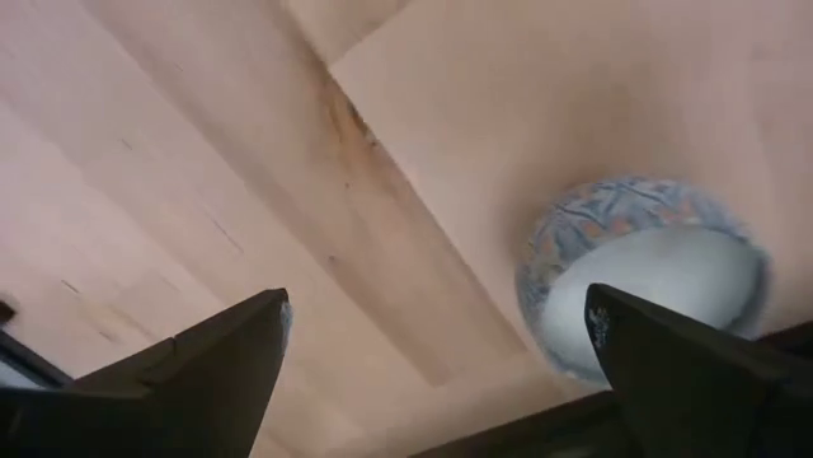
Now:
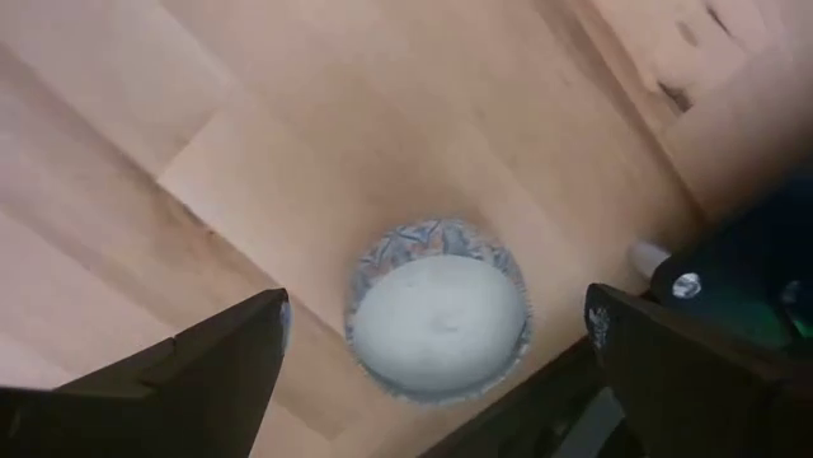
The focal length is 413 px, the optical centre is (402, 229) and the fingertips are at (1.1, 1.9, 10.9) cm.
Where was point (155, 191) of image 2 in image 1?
[324, 82]
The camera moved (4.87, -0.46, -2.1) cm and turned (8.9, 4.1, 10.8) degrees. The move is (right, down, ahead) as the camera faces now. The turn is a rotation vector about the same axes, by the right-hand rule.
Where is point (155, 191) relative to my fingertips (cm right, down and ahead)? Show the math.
Same point in image 1: (324, 82)
Lens distortion: small
Without the rotation = (324, 82) rotated by (-8.9, -4.1, -10.8) degrees = (277, 168)
Shift in x = 277 - 155 = 122 px
Pixels from centre = 277 - 402 = -125 px
Depth = (focal length * move right - pixels from centre * move ahead) / shift = (413 * 4.87 - (-125) * (-2.1)) / 122 = (2011.31 - 262.5) / 122 = 1748.81 / 122 = 14.3 cm
Right of the camera = (x - centre x) * depth / focal length = (155 - 402) * 14.3 / 413 = -8.6 cm
Down from the camera = (y - centre y) * depth / focal length = (191 - 229) * 14.3 / 413 = -1.3 cm
Offset = (right, down, depth) - fingertips = (-8.6, -1.3, 14.3) - (1.1, 1.9, 10.9) = (-9.7, -3.2, 3.4) cm
Between the fingers? no
